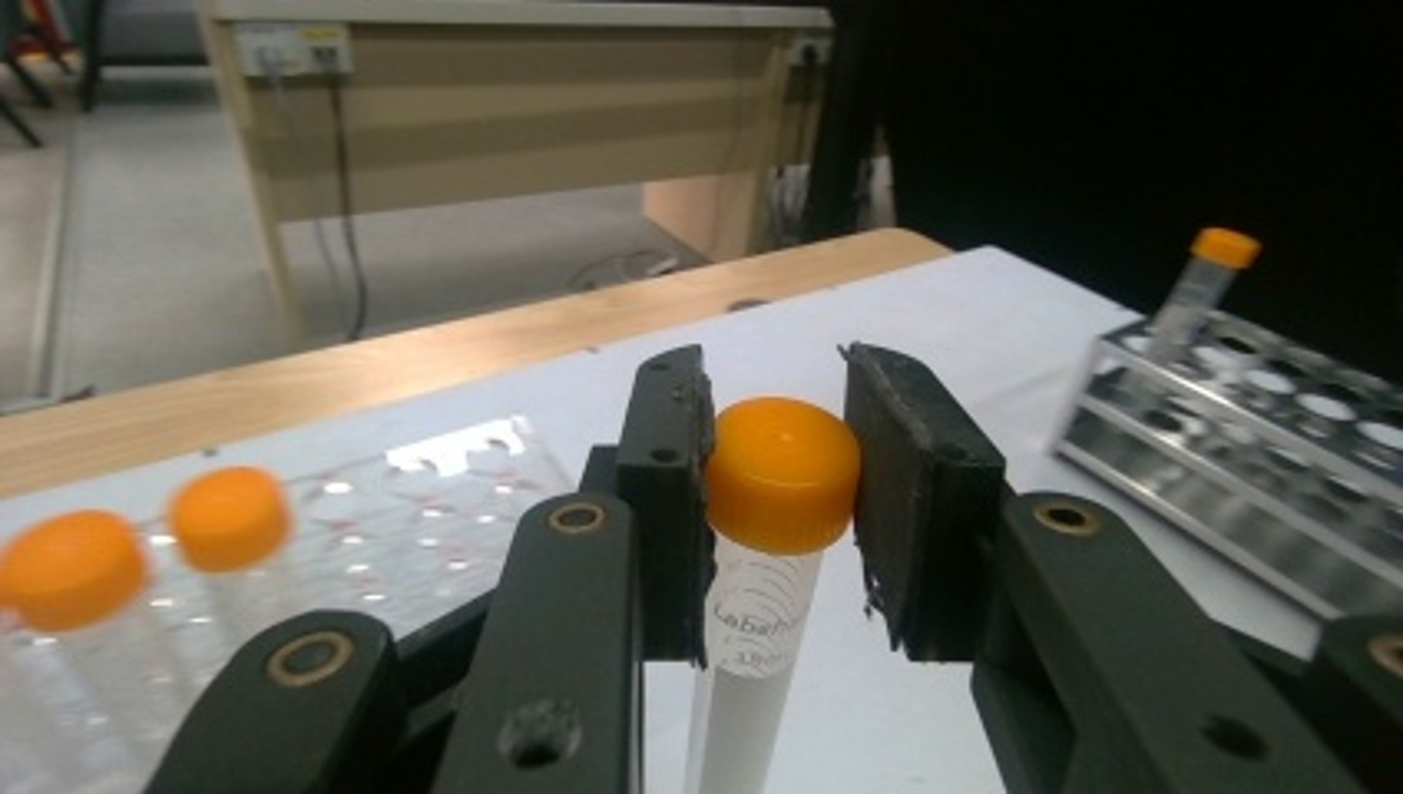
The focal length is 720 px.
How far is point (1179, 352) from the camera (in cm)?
34.5
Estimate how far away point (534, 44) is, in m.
1.415
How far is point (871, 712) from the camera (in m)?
0.254
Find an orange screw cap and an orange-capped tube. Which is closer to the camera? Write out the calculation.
Orange screw cap: pixel (229, 521), depth ≈ 14.1 cm
Orange-capped tube: pixel (785, 461), depth ≈ 9.3 cm
Comparison: 9.3 < 14.1
Closer: orange-capped tube
